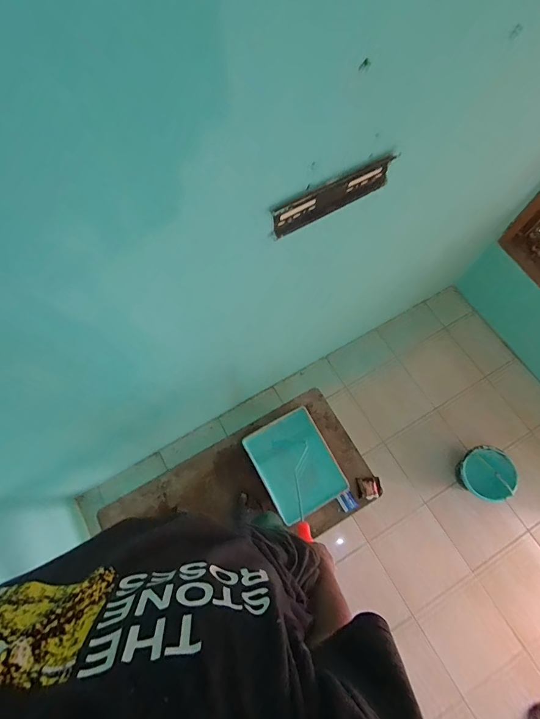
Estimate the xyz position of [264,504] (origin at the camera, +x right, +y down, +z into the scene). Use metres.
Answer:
(-0.022, 0.544, 1.357)

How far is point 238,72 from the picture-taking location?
60.6cm

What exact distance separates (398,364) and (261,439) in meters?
1.306

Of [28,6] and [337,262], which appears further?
[337,262]

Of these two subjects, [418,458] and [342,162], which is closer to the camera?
[342,162]

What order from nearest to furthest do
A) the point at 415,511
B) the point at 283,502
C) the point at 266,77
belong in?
the point at 266,77 → the point at 283,502 → the point at 415,511

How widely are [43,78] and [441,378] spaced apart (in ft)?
7.573

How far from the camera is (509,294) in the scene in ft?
7.023

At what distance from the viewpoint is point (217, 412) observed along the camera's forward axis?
214.5 cm

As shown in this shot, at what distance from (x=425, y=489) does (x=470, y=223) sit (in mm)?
1476

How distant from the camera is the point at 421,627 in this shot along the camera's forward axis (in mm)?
1922

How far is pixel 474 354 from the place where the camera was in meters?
2.245

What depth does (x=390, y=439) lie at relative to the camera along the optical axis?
2229 millimetres

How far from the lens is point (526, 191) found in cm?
172.9

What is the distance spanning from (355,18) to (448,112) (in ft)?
3.248

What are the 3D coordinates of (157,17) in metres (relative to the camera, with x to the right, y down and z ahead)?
(-0.155, -0.472, 0.499)

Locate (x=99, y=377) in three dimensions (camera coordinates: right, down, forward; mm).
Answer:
(-659, 70, 1401)

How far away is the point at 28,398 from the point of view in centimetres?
121.2

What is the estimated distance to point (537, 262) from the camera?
1.973 m

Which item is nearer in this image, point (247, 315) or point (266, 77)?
point (266, 77)

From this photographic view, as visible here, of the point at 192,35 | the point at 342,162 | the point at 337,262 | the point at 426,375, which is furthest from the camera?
the point at 426,375

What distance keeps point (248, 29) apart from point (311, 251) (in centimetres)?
107.8

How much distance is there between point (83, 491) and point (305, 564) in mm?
1806
